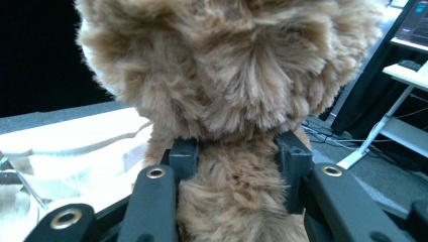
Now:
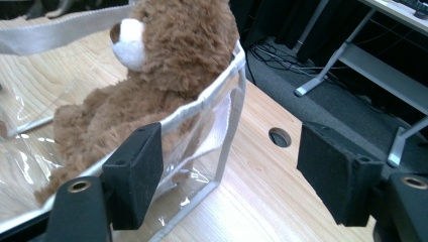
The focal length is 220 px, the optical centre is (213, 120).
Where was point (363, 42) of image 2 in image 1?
[405, 116]
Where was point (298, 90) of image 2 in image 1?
[338, 165]
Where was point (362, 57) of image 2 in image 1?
[408, 131]
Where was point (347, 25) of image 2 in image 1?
[384, 99]
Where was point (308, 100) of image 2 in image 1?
[352, 177]
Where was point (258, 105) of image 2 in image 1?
hidden
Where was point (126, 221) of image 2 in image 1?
on the gripper
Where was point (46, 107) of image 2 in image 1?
hidden
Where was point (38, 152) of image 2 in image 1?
out of view
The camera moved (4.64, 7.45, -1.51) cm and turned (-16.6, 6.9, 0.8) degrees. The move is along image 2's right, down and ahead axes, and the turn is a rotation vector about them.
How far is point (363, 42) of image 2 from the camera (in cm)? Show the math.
Match in image 1: (405, 116)
Lens distortion: small
Without the rotation = (405, 116) rotated by (16.6, -6.9, -0.8) degrees = (370, 51)
Disparity in y = 51 − 42 = 9 px, too small to triangulate
Estimated depth ≈ 162.8 cm
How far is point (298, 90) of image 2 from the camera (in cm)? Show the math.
Match in image 1: (338, 165)
Lens distortion: small
Without the rotation = (338, 165) rotated by (16.6, -6.9, -0.8) degrees = (304, 98)
Disparity in y = 98 − 90 = 8 px, too small to triangulate
Estimated depth ≈ 169.4 cm
